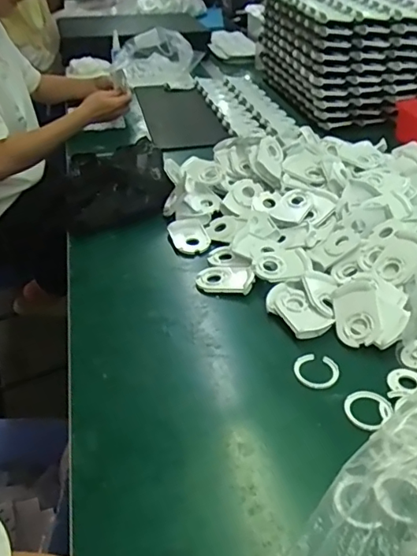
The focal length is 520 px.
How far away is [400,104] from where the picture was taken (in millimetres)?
1319

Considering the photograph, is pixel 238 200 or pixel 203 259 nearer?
pixel 203 259

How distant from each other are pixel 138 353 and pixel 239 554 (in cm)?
27.2

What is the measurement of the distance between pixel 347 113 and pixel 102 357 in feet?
3.164

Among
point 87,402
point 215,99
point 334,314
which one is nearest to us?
point 87,402

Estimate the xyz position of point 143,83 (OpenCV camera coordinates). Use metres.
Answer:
(-0.199, -0.600, 1.623)

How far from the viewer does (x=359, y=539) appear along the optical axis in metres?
0.425

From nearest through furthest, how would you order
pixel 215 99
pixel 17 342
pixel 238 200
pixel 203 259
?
pixel 203 259, pixel 238 200, pixel 215 99, pixel 17 342

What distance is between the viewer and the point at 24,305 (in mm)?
1706

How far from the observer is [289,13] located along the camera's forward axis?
4.404 ft

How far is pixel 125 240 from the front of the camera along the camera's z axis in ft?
2.854

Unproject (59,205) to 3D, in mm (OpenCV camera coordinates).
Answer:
(-266, -129, 939)

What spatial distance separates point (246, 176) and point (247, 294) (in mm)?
293

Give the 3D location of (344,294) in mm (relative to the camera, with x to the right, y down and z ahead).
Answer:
(181, 22, 684)

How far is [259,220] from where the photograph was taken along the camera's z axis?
86.2cm

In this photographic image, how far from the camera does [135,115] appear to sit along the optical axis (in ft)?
4.394

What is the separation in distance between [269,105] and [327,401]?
1.059 metres

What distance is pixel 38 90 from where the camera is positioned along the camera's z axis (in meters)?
1.373

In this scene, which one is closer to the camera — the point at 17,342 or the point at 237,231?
the point at 237,231

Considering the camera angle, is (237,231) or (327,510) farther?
(237,231)

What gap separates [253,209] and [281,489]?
51.4cm

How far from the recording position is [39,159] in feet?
3.807

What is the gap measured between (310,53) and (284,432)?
100.3 centimetres
